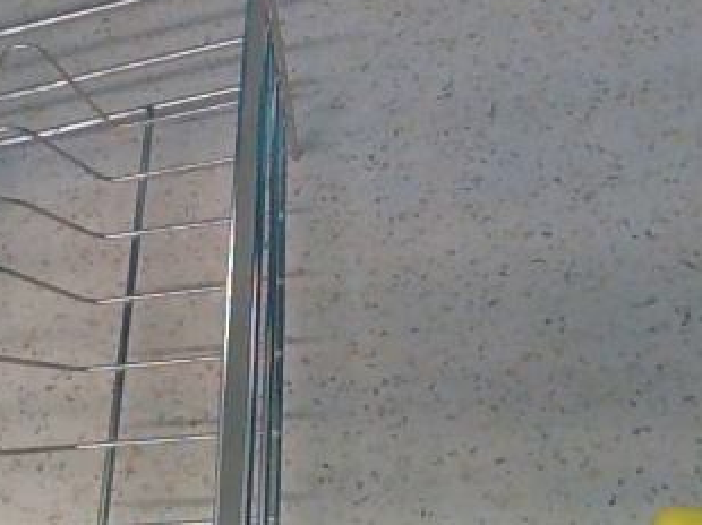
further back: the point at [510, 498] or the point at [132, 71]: The point at [132, 71]
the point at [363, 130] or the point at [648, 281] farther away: The point at [363, 130]
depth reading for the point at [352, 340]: 14 in
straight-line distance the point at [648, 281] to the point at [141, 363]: 8 in
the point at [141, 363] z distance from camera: 14 in
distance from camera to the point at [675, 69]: 14 in
